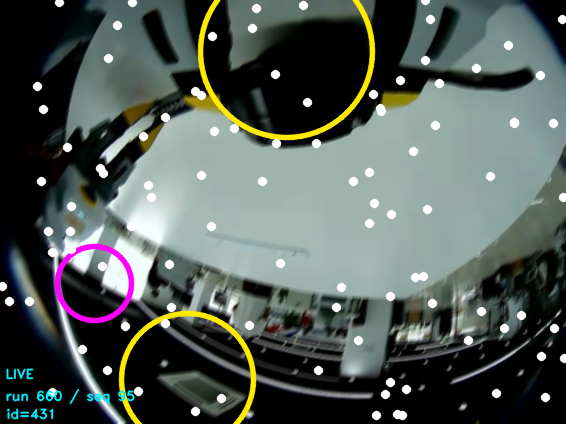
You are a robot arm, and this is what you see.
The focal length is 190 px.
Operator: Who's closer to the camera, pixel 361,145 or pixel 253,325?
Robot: pixel 361,145
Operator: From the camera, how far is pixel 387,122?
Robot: 14.2 centimeters
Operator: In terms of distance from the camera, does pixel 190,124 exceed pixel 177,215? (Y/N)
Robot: N
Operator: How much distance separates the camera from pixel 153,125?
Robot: 17.8 centimeters
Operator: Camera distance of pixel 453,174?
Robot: 15.5 centimeters
